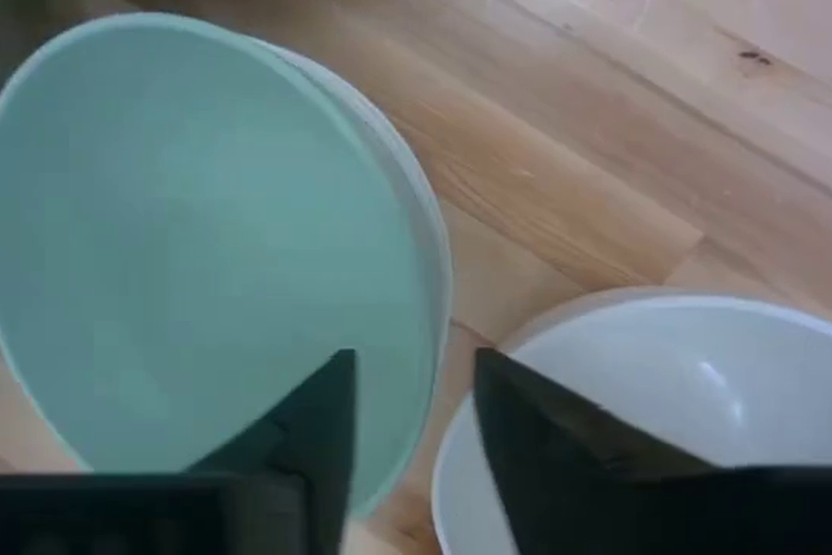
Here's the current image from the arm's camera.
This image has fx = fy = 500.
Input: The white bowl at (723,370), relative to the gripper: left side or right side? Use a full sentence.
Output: To reach the white bowl at (723,370), the hand has to go right.
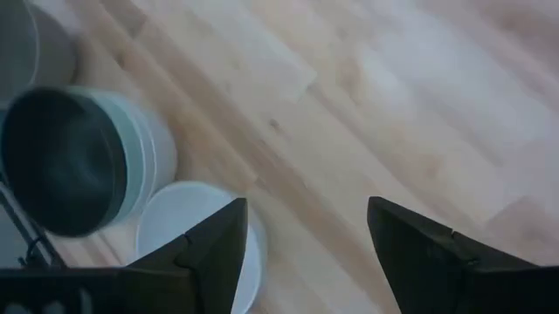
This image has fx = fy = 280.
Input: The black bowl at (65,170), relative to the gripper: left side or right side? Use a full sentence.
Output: To reach the black bowl at (65,170), the hand has to go left.
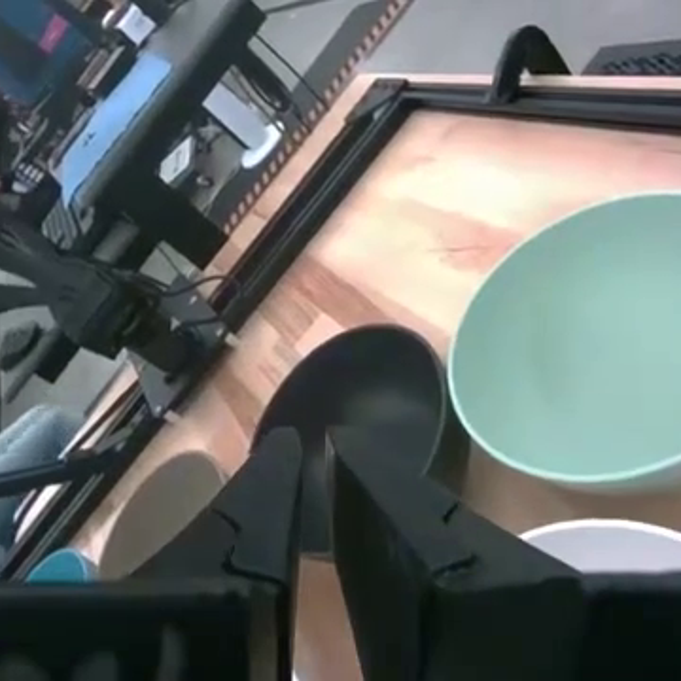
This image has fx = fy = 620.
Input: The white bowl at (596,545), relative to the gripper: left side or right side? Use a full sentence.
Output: To reach the white bowl at (596,545), the hand has to go right.
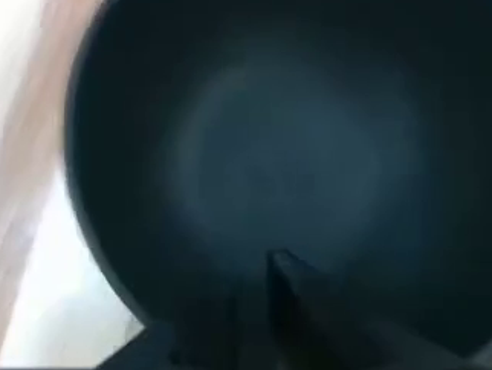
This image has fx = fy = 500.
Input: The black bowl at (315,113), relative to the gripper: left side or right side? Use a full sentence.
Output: To reach the black bowl, the hand has to go right.
